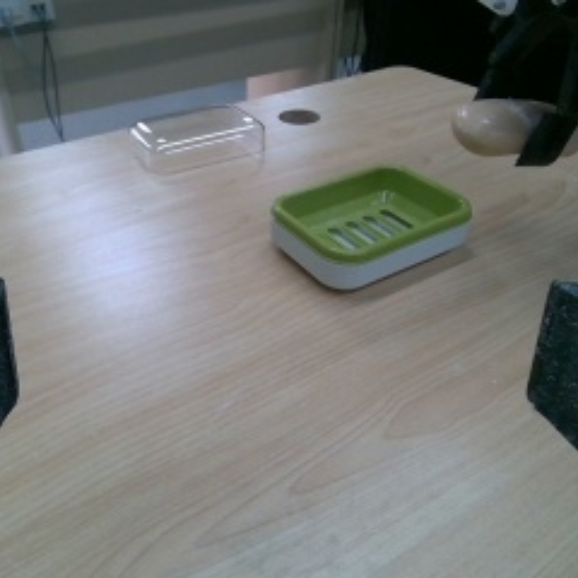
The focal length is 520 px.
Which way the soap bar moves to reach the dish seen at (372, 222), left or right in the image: left.
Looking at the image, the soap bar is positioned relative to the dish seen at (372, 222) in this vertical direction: up.
